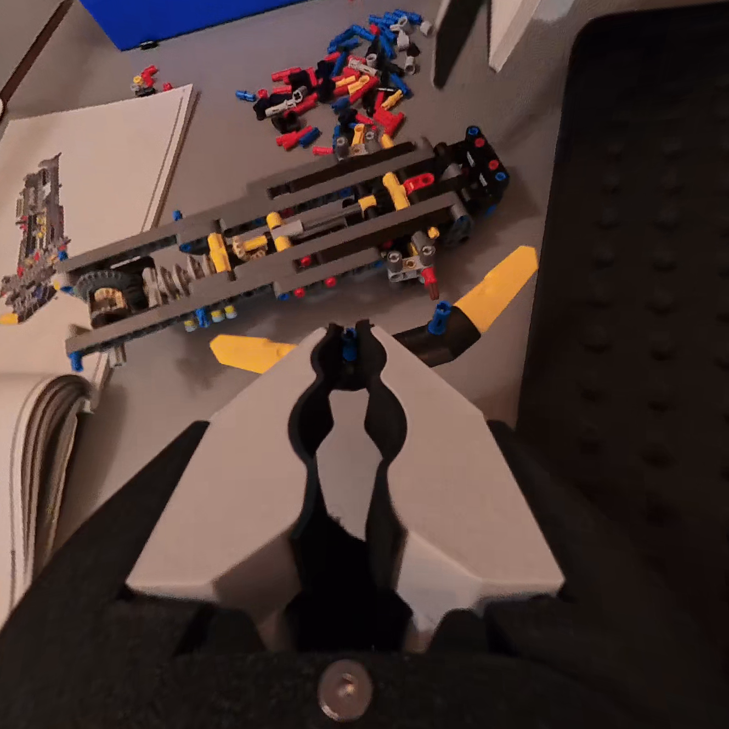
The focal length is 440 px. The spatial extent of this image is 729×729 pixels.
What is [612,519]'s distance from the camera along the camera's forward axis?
0.534 feet

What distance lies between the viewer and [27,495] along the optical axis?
21.4 cm

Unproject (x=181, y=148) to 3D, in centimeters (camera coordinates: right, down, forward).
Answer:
(-14.0, -16.3, 34.0)

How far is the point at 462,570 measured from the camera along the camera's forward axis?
0.07m

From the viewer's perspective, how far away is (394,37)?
1.077 ft

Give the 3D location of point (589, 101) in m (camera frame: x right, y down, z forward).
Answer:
(0.121, -0.141, 0.249)

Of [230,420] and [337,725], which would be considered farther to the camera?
[230,420]

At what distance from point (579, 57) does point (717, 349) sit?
192 millimetres

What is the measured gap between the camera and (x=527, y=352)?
206 millimetres

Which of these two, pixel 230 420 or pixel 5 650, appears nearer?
pixel 5 650

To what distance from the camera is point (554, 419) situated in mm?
184

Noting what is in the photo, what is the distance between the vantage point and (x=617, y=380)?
0.600 ft

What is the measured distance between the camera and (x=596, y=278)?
203 mm

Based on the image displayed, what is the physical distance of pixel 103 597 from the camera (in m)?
0.06

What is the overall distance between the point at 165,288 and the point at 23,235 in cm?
20.9

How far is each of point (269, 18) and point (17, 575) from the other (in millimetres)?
439

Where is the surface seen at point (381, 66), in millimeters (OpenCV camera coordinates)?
(11, -208, 321)

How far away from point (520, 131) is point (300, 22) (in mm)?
222

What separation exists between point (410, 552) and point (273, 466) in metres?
0.03

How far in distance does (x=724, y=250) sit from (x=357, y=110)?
0.766ft
